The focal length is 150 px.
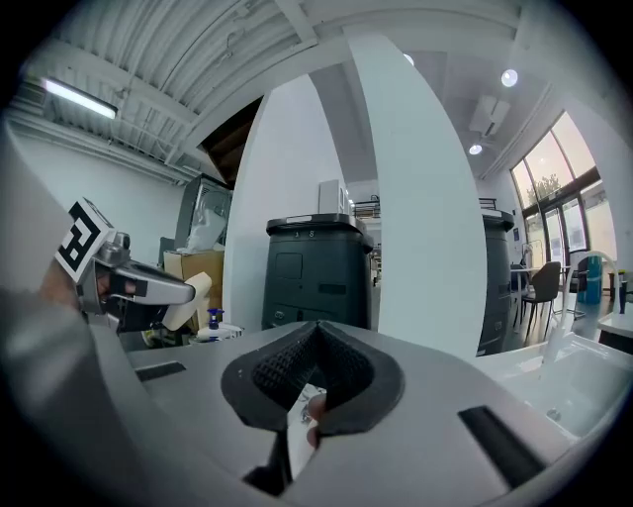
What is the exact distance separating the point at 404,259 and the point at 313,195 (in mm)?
1698

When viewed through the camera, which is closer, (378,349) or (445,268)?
(378,349)

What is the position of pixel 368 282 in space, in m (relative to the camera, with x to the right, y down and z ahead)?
(0.254, 0.167, 0.717)

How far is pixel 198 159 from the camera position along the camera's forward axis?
1.980 m

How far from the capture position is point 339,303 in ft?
2.063

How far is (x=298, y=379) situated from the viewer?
8.1cm

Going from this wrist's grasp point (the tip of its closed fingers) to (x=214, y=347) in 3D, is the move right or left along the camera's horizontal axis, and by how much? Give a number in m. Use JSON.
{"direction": "left", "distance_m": 0.050}

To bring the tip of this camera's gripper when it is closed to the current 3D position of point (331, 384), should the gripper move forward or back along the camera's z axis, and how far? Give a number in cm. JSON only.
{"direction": "back", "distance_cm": 2.5}

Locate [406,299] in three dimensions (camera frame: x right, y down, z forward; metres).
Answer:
(0.166, 0.094, 0.249)

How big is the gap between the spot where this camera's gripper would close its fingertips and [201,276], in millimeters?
192

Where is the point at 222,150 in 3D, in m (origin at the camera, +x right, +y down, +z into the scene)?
(-1.454, -1.511, 1.801)

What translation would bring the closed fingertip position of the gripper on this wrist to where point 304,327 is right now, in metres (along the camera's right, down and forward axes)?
(-0.002, 0.001, -0.010)

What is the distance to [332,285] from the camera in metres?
0.647

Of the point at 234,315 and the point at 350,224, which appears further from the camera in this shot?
the point at 234,315

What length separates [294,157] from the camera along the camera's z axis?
138.4 centimetres

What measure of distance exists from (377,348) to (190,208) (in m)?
1.939

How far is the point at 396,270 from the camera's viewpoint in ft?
0.863

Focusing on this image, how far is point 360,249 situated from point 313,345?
0.641m

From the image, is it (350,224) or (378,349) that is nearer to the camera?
(378,349)

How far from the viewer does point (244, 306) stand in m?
0.853

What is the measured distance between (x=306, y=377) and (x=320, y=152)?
98.86 inches

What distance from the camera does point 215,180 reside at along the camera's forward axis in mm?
1479

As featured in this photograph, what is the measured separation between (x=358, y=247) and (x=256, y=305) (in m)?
0.768

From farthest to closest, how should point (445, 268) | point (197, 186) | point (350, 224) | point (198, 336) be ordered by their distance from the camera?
point (197, 186) > point (350, 224) > point (198, 336) > point (445, 268)

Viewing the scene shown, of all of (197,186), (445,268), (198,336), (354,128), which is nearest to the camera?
(445,268)

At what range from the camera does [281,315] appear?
71.4 cm

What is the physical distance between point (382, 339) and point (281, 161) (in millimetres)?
1439
